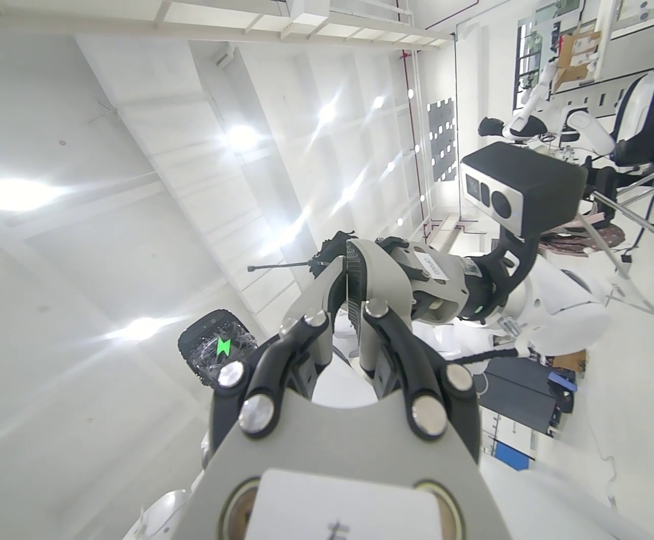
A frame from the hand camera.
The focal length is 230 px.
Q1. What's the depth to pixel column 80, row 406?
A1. About 202 cm from the camera.

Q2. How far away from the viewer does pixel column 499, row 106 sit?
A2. Roughly 526 cm.

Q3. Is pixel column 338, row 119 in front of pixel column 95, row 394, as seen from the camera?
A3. No

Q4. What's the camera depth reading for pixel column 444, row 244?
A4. Roughly 666 cm from the viewpoint.

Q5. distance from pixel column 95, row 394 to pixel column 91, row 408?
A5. roughly 12 cm

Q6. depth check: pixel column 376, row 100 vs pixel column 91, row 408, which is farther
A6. The more distant is pixel column 376, row 100.

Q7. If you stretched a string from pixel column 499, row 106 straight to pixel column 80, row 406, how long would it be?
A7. 824 cm

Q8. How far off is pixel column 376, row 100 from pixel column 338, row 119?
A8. Just about 147 cm.

